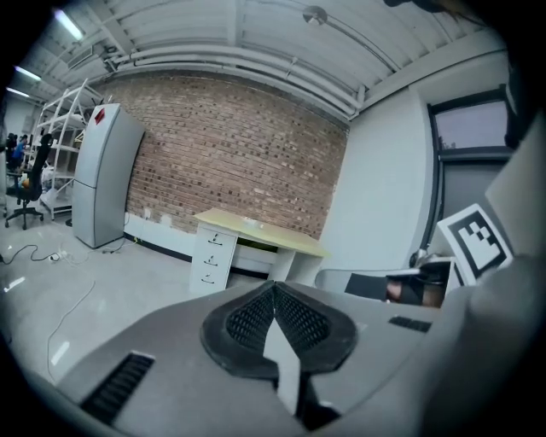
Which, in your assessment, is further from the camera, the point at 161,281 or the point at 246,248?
the point at 246,248

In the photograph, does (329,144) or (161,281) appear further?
(329,144)

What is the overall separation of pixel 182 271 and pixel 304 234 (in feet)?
4.988

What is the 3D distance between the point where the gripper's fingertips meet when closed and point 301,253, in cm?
145.1

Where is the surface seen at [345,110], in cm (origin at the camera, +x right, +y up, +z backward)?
(98.5, 146.2, -130.4)

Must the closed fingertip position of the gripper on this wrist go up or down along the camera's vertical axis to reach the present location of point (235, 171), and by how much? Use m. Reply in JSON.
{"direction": "up", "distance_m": 0.592}

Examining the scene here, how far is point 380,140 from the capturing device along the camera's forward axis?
112.4cm

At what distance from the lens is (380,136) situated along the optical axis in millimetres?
1120

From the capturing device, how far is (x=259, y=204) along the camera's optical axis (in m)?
1.539

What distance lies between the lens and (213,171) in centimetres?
136.6

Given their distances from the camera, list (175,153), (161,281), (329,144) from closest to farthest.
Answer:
(161,281)
(175,153)
(329,144)

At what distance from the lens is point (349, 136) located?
64.34 inches

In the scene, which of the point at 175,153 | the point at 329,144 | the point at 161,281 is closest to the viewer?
the point at 161,281

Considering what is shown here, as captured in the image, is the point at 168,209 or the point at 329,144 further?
the point at 329,144

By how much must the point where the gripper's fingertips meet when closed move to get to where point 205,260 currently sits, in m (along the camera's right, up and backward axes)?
(-0.563, -0.298, -0.863)

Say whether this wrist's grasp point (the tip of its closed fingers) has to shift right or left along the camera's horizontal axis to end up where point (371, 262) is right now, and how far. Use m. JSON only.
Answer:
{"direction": "right", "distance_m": 0.936}

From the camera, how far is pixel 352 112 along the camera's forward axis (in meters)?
1.285

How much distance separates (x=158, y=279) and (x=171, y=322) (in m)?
1.447

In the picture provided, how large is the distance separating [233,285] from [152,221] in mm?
1294

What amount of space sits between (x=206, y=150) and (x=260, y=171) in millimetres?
692

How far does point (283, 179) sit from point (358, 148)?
114.6cm

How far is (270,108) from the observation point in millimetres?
1367

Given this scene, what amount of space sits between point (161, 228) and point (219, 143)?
125.4 centimetres

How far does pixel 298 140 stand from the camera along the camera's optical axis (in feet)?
4.941

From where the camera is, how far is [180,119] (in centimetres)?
115.6

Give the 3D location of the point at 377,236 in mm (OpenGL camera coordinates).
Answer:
(1009, -177, -1032)

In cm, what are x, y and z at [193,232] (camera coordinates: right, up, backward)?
(-95.9, -17.3, -142.3)
